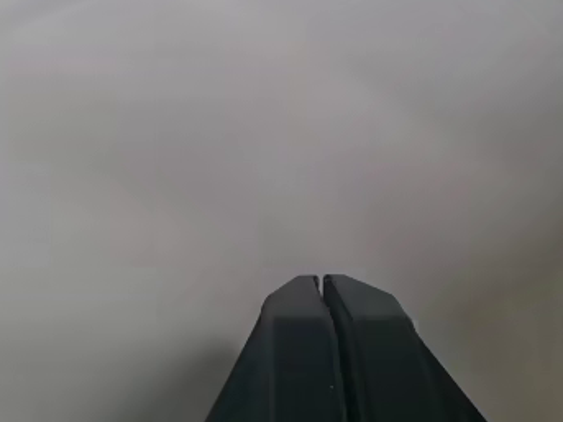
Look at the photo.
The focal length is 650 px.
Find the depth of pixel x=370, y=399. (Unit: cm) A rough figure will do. Approximately 6 centimetres.
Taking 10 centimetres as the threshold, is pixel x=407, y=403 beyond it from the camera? nope
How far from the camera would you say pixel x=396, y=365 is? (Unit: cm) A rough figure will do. Maybe 7 centimetres.
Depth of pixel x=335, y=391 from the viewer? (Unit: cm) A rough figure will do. Around 7 centimetres.
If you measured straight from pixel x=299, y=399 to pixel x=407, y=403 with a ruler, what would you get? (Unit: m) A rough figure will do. That's roughly 0.01 metres.
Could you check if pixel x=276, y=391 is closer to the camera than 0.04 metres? nope
